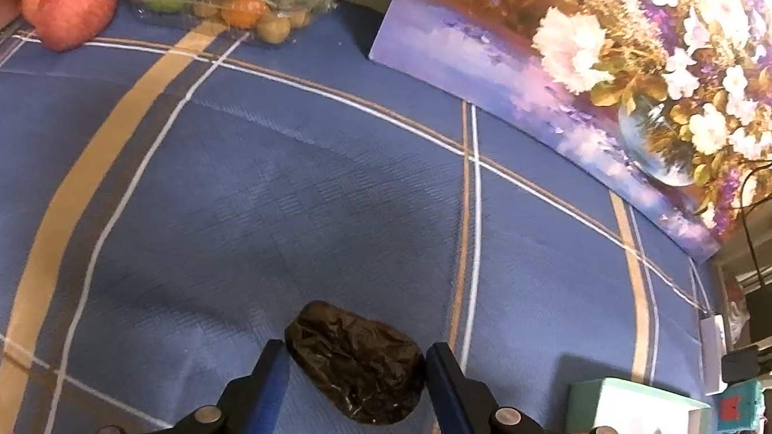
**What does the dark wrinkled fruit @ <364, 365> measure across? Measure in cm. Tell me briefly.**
3.2 cm

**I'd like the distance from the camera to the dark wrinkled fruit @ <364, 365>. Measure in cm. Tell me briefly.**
11.1 cm or so.

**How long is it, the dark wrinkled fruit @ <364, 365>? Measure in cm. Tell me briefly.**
About 5.2 cm, I think.

